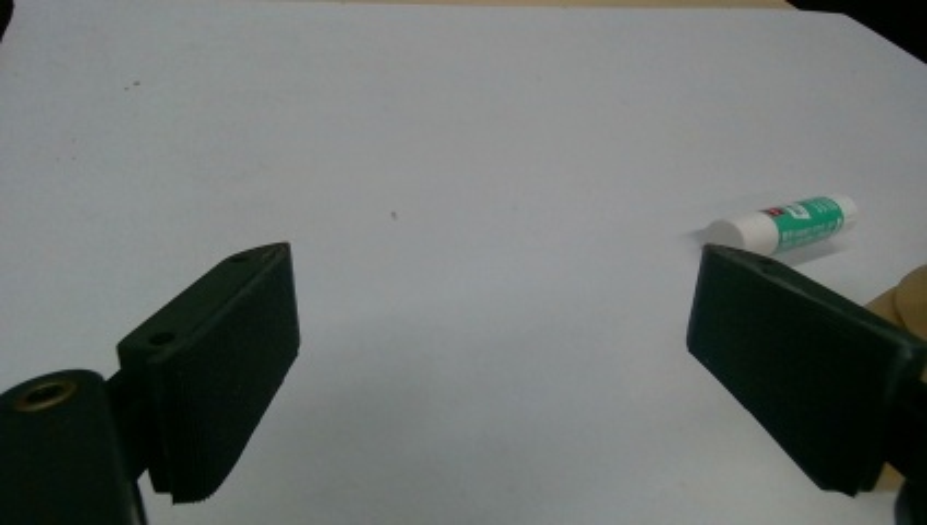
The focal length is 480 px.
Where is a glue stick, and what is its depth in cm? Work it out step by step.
Pixel: (799, 224)
Opposite edges: (777, 206), (787, 248)
Apparent span = √((787 - 777)² + (248 - 206)²) = 43 px
Real span ≈ 2.4 cm
Depth = focal length · real span / apparent span = 480 · 2.4 / 43 = 26.8 cm
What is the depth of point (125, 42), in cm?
28.6
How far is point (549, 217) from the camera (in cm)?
25.6
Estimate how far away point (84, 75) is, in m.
0.261
